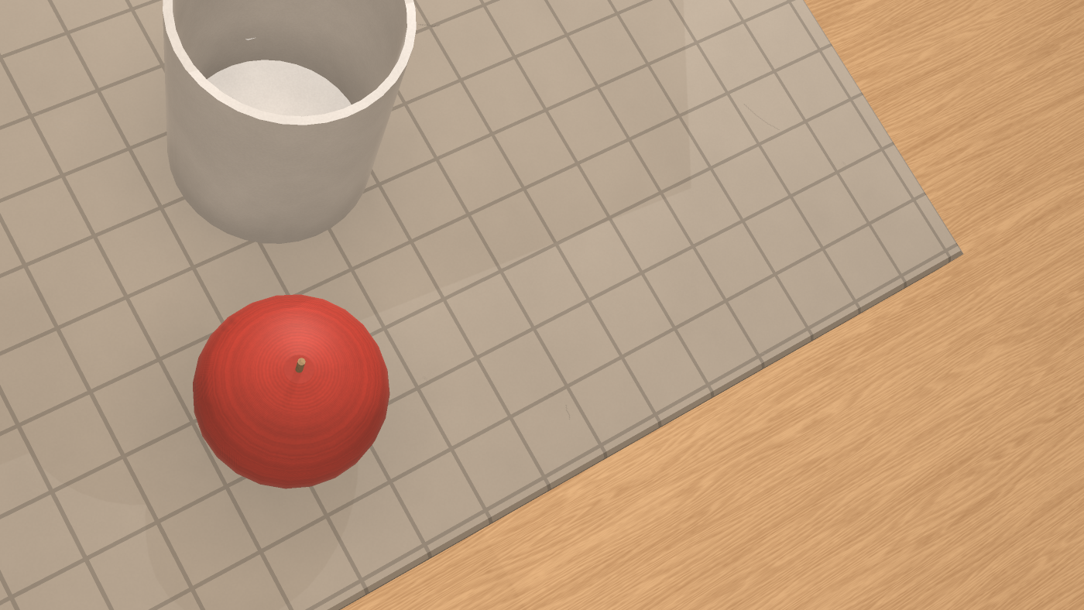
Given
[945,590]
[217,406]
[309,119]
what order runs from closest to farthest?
[309,119] < [217,406] < [945,590]

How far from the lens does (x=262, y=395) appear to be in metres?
0.442

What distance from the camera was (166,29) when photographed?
1.366 ft

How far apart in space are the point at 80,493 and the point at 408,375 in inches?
5.02

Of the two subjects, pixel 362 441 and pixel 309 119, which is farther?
pixel 362 441

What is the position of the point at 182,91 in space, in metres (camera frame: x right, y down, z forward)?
(-0.117, -0.069, 0.432)

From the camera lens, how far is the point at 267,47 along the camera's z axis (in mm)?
529

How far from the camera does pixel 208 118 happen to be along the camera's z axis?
0.431 meters

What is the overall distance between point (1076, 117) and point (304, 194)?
1.188 meters

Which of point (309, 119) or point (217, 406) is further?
point (217, 406)

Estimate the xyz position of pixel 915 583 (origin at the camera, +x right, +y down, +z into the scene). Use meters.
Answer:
(0.348, 0.259, 1.239)

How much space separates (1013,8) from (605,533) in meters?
0.763

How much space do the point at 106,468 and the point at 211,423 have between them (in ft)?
0.193

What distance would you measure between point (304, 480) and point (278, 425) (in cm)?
2.7

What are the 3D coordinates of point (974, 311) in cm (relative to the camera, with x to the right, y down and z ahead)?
(43.6, 0.7, 134.2)

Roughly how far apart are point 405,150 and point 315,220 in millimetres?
59

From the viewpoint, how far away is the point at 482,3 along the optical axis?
577 mm

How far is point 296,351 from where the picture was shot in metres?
0.447

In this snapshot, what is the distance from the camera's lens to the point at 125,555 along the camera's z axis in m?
0.475

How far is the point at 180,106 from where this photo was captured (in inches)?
17.51

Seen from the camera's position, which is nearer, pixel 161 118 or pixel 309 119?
pixel 309 119

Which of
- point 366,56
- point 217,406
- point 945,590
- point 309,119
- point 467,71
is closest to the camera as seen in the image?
point 309,119

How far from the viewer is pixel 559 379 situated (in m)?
0.535
